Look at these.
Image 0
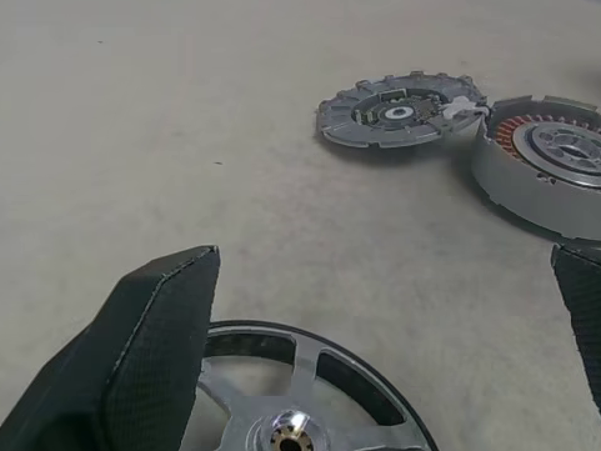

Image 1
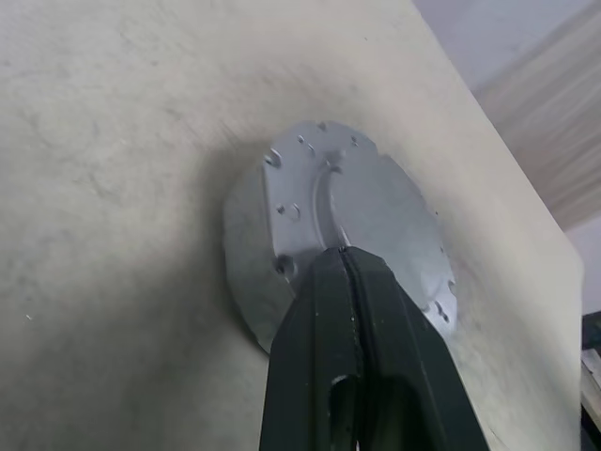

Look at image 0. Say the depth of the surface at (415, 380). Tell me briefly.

The depth is 0.148 m.

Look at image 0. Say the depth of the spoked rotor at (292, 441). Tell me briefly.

The depth is 0.106 m.

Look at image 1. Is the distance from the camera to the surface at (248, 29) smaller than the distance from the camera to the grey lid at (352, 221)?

No.

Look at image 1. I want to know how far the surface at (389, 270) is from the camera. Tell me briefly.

Roughly 0.080 m from the viewpoint.

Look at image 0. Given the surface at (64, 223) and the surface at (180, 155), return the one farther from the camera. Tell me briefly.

I'd go with the surface at (180, 155).

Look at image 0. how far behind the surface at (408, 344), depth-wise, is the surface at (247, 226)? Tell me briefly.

0.037 m more distance.

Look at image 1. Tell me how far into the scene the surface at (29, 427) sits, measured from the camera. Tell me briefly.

It's about 0.076 m away.

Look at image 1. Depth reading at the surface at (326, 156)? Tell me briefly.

It's 0.131 m away.

